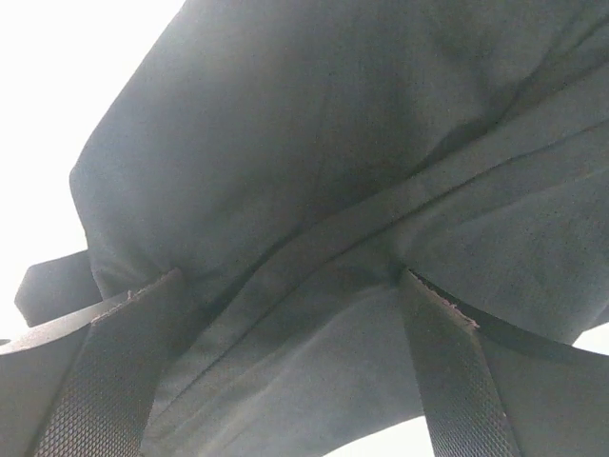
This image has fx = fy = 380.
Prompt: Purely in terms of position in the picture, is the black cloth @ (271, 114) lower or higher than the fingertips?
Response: Higher.

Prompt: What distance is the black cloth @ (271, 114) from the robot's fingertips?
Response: 6.2 centimeters.

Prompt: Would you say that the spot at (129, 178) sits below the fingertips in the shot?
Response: No.

